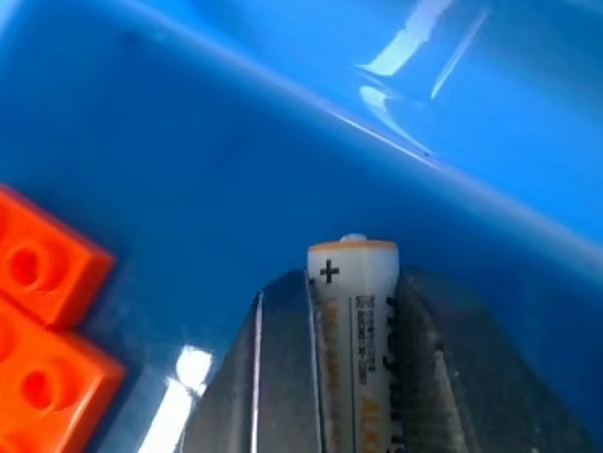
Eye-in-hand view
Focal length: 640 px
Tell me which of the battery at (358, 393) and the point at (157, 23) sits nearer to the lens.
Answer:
The battery at (358, 393)
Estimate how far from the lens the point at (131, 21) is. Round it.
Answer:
12 centimeters
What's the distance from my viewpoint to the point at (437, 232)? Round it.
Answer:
10 centimeters
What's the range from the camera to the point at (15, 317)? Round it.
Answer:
11 centimeters
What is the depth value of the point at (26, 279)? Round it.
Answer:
11 centimeters
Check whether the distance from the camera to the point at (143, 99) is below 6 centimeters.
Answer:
Nope
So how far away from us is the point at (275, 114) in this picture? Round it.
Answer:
11 centimeters
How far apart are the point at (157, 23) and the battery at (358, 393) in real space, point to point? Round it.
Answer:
7 centimeters
